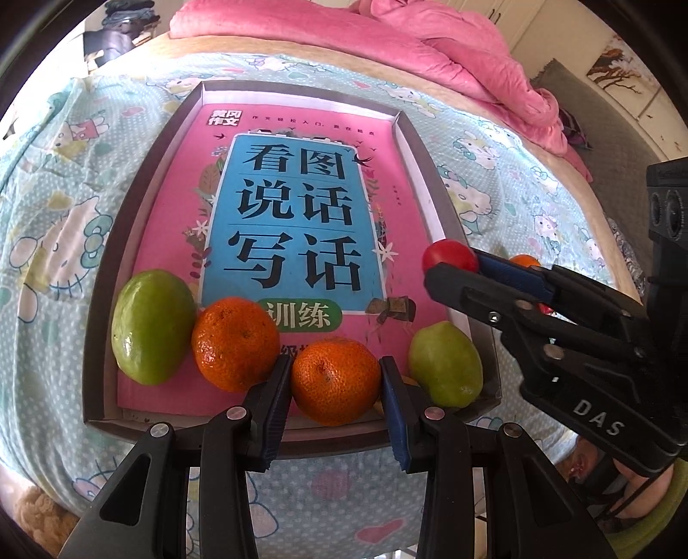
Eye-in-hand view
As far as I can tell, the spot at <501, 147> is 416mm from the camera.
Between the green fruit at <151, 327> and the book at <297, 215>, the object deeper in the scene is the book.
The distance between the lens and the spot at <329, 459> is 124mm.
In this photo, of the spot at <244, 324> and the spot at <224, 248>, the one closer to the camera is the spot at <244, 324>.
